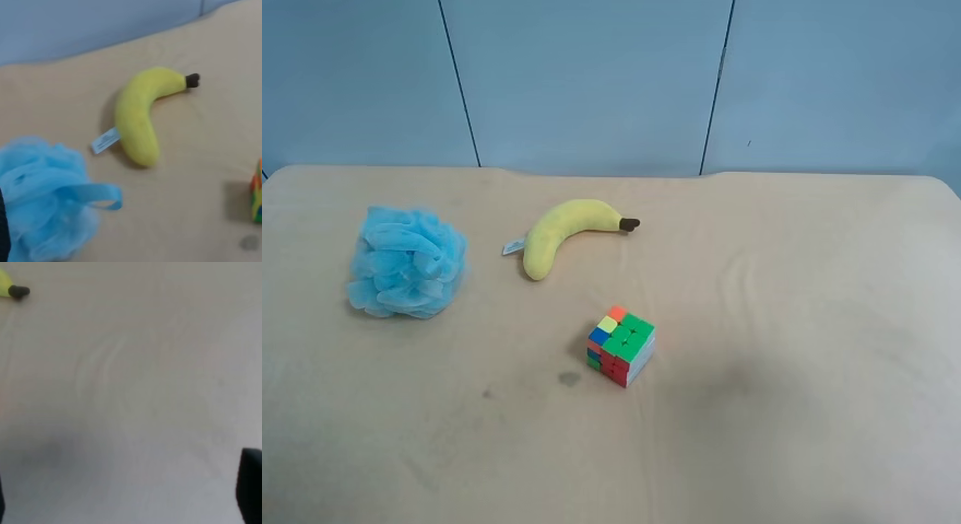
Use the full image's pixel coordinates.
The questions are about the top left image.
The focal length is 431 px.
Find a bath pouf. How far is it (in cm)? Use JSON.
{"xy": [35, 205], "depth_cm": 40.4}
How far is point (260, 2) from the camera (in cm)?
83.3
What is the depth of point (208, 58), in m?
0.71
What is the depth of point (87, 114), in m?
0.60
